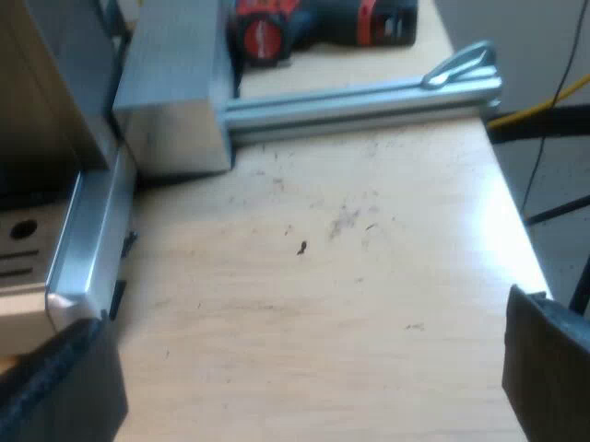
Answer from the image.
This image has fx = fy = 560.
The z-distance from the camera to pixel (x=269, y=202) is 18 in.
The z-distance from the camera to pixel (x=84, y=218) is 16 in.
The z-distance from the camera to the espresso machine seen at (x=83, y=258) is 15 in.
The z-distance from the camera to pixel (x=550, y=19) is 50 in.
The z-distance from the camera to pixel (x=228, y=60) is 21 in.
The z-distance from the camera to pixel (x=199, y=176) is 19 in.
